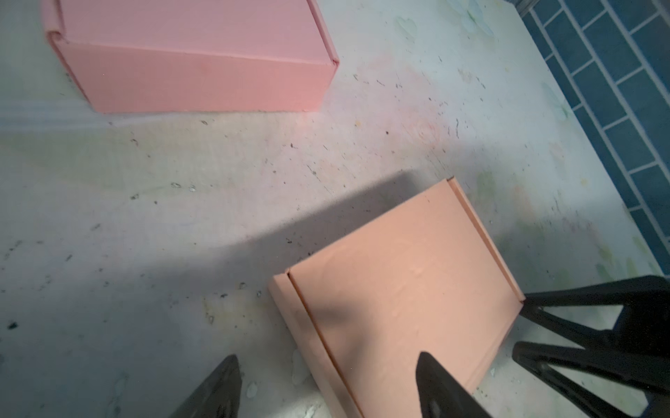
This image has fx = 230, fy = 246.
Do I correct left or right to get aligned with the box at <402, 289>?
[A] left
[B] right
B
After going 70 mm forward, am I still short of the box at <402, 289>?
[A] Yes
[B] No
B
